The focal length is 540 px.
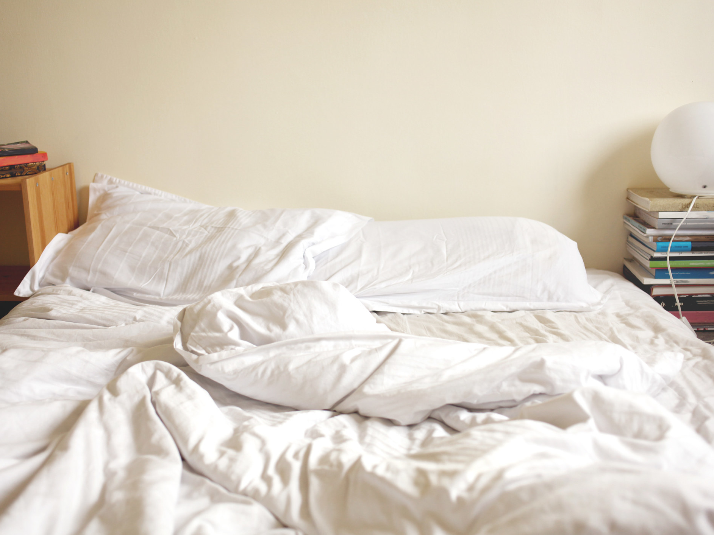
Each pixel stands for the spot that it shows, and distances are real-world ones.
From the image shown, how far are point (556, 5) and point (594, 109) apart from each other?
0.35 m

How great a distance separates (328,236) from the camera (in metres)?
1.60

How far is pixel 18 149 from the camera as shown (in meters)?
1.71

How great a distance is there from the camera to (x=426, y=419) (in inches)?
34.7

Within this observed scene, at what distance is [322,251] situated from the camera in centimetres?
156

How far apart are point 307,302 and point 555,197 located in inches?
47.8

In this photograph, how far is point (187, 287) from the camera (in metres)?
1.49

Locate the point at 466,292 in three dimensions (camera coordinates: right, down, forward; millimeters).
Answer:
(299, 68, 1486)

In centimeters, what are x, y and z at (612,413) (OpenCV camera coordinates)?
(32, 18, 68)

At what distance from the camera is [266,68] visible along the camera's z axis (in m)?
1.80

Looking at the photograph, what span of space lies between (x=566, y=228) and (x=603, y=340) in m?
0.77

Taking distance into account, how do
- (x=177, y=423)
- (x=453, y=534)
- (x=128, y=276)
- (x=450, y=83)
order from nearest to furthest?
(x=453, y=534) < (x=177, y=423) < (x=128, y=276) < (x=450, y=83)

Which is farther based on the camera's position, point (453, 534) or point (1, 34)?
point (1, 34)

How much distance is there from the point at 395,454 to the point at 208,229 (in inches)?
41.4

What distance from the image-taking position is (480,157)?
1859 millimetres

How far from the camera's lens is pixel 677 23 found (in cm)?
173

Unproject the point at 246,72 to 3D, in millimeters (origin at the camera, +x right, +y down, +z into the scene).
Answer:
(-370, -650, 1805)

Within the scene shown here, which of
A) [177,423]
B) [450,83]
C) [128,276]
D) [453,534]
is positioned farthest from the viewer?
[450,83]

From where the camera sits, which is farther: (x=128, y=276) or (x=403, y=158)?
(x=403, y=158)

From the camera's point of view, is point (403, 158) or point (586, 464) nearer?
point (586, 464)

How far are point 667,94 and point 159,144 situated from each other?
170 centimetres

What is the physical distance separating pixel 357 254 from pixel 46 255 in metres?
0.93

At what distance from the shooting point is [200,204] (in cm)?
180
